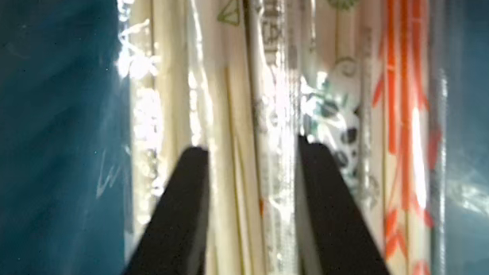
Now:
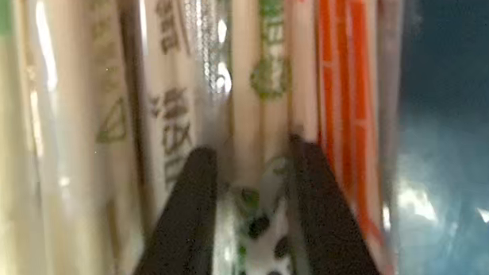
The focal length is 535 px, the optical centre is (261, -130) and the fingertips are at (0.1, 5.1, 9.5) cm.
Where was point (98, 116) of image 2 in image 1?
[220, 4]
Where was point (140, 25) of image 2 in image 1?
out of view
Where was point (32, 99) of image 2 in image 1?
out of view
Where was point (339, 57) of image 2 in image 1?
out of view
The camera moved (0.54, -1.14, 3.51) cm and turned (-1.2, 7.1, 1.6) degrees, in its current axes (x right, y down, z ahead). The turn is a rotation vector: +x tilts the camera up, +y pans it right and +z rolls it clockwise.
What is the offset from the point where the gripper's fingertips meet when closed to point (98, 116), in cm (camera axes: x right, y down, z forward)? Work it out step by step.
In image 1: (220, 4)
Lens distortion: small
Without the rotation = (220, 4) rotated by (1.2, -7.1, -1.6) degrees = (156, -4)
Parallax in y = -4 - 116 = -120 px
Pixels from centre = -4 - (-130) = 126 px
Depth = (focal length * move down - pixels from centre * move ahead) / parallax = (535 * (-1.14) - 126 * 3.51) / (-120) = (-609.9 - 442.26) / (-120) = -1052.16 / (-120) = 8.8 cm
Right of the camera ~ -2.7 cm
Down from the camera ~ 3.8 cm
From the fingertips = (right, down, depth) - fingertips = (-2.7, 3.8, 8.8) - (0.1, 5.1, 9.5) = (-2.8, -1.3, -0.7) cm
Is that point where the fingertips would close? maybe
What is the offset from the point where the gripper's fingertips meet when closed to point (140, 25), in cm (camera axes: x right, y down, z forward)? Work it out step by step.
In image 1: out of view, so can't triangulate
Estimated depth ~ 8.4 cm
Right of the camera = (x - centre x) * depth / focal length = (140 - 261) * 8.4 / 535 = -1.9 cm
Down from the camera = (y - centre y) * depth / focal length = (25 - (-130)) * 8.4 / 535 = 2.4 cm
From the fingertips = (right, down, depth) - fingertips = (-1.9, 2.4, 8.4) - (0.1, 5.1, 9.5) = (-2.0, -2.7, -1.1) cm
Is that point where the fingertips would close? no
